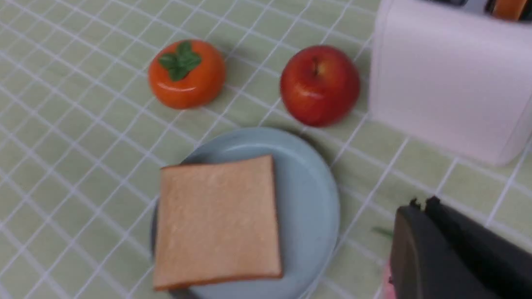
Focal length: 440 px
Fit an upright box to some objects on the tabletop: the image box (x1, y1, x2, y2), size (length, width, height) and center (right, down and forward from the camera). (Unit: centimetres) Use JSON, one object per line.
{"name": "red apple", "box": [280, 45, 360, 127], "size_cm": [7.4, 6.5, 7.3], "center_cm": [5.7, -5.3, 44.9]}
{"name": "orange tomato", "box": [148, 39, 225, 109], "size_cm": [8.3, 7.3, 6.0], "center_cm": [-8.6, -7.8, 51.1]}

